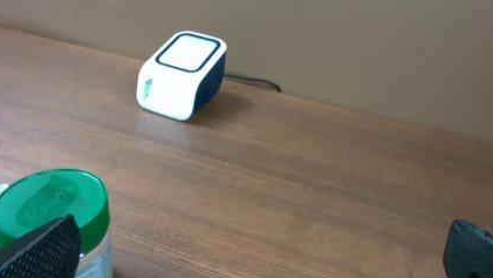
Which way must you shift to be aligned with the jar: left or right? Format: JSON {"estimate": "left"}
